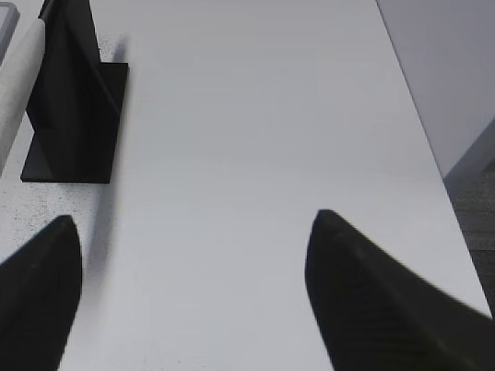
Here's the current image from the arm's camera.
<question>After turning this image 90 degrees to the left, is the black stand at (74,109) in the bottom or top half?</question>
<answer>bottom</answer>
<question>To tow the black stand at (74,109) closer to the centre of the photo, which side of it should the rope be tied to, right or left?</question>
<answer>right</answer>
